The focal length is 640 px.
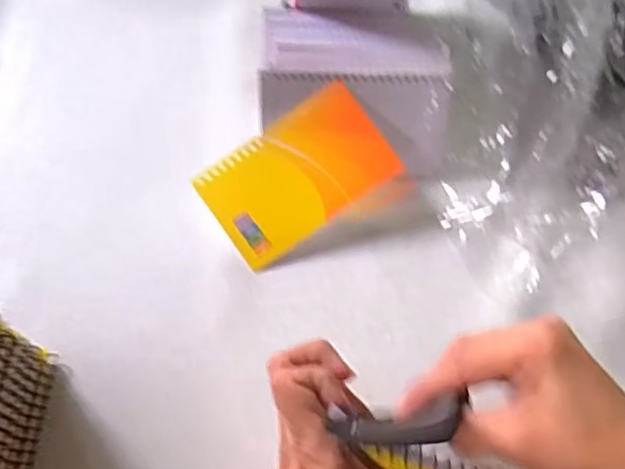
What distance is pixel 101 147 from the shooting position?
509 mm

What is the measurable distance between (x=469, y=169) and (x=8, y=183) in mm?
338

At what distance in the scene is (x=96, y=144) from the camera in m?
0.509

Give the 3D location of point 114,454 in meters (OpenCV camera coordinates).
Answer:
(-0.113, 0.125, 0.364)

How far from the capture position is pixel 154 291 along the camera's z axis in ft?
1.418

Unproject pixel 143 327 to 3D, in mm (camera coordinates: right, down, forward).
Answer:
(-109, 60, 414)

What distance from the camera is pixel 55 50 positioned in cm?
54.7

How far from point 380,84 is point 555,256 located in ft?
0.572

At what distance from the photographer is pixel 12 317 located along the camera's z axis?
0.404 m

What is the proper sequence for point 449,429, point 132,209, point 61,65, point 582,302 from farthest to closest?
point 61,65 > point 132,209 > point 582,302 > point 449,429

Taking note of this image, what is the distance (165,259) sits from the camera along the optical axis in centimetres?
45.1

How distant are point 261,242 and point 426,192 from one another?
0.127 metres

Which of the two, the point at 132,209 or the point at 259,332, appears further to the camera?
the point at 132,209

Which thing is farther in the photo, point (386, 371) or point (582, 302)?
point (582, 302)

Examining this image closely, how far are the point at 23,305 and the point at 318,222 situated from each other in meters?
0.203

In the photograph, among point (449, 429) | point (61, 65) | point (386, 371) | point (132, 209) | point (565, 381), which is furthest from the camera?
point (61, 65)

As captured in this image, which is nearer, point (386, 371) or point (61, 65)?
point (386, 371)

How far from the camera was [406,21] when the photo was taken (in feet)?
1.639

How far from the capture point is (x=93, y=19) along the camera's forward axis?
0.575 m

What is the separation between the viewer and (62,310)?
1.360 ft

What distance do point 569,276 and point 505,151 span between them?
0.328 feet

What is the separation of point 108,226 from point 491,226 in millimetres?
280

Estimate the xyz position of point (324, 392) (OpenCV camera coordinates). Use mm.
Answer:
(6, 76, 308)
